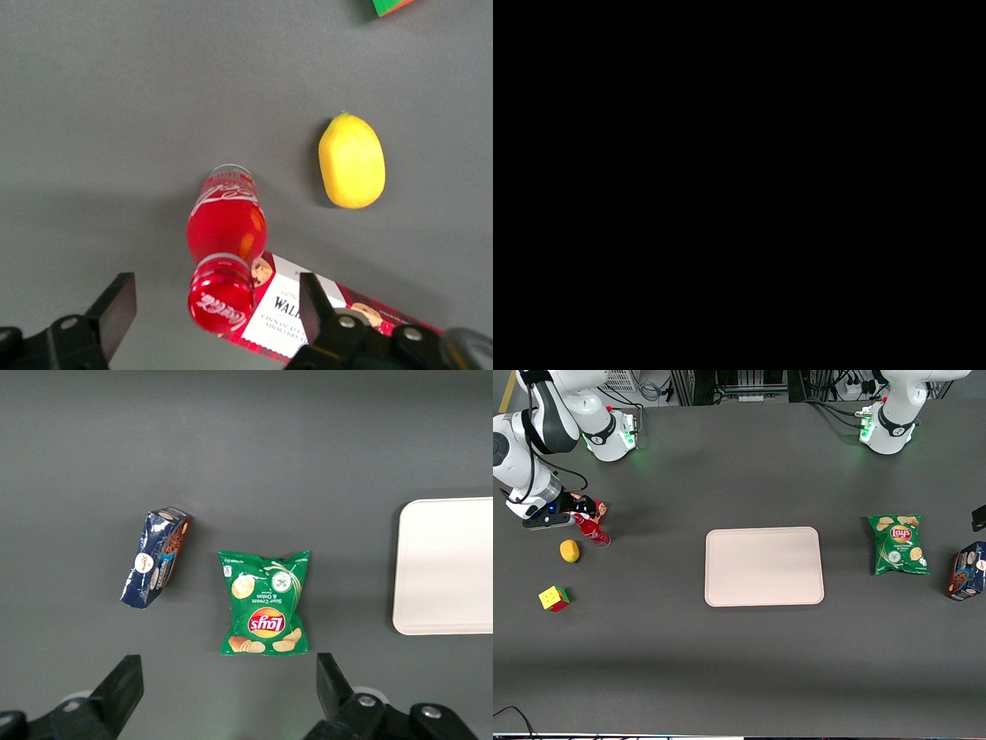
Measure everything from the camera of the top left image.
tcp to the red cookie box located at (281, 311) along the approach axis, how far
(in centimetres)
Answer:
I'd say 12.8 centimetres.
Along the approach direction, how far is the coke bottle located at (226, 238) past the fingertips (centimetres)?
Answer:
Roughly 2.0 centimetres ahead of the tips.
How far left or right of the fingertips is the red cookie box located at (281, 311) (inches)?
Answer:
Around 2.1 inches right.
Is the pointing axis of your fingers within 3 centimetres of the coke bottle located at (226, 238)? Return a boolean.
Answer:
True
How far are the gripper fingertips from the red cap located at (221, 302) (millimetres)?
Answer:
22 millimetres.
